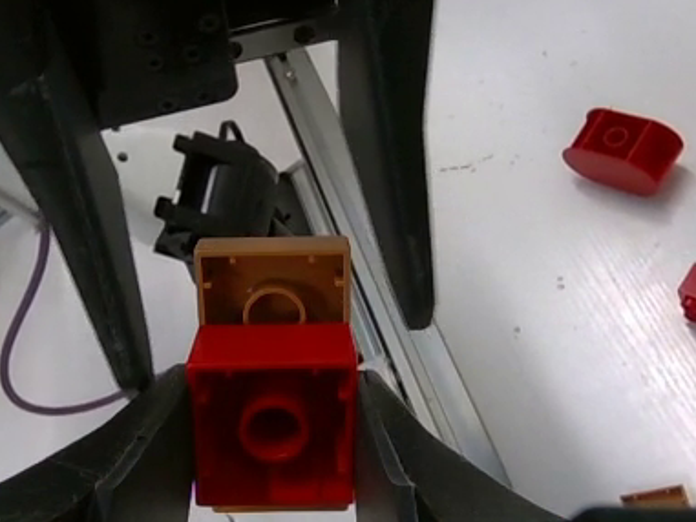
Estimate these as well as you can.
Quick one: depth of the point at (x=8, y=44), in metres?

0.126 metres.

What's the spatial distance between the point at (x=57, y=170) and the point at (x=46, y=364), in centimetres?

Just about 60.6 centimetres.

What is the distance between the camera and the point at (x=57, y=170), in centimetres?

It's about 13.4 centimetres away.

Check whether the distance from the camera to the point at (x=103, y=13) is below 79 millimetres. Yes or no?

No

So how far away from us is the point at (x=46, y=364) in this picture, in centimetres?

That's 67.8 centimetres.

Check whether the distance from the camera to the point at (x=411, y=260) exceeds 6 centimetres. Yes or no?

Yes

